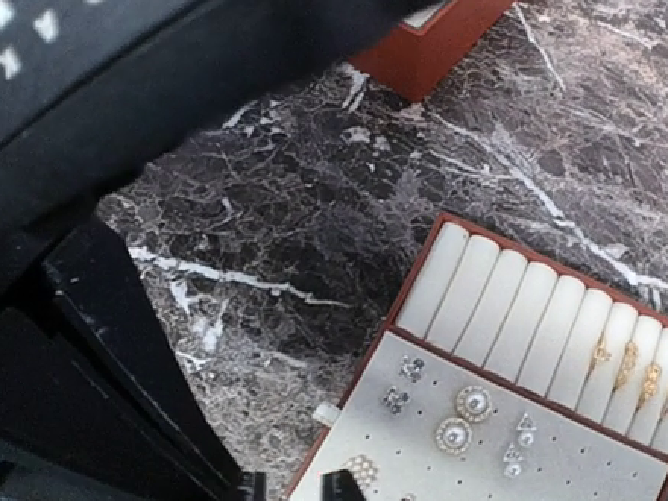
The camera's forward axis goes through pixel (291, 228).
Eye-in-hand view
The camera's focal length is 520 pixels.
Determine where the sparkly silvery stud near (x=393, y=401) lies with respect to the gripper's fingertips, reporting x, y, z in centimeters with camera axes x right, y down, z forward.
(4.2, 1.9, 11.1)
What would the camera-frame (x right, y down, z forward) coordinates of the jewelry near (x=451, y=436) be, in centimeters, if you shifted the origin to the gripper's fingertips?
(6.5, 3.2, 10.0)
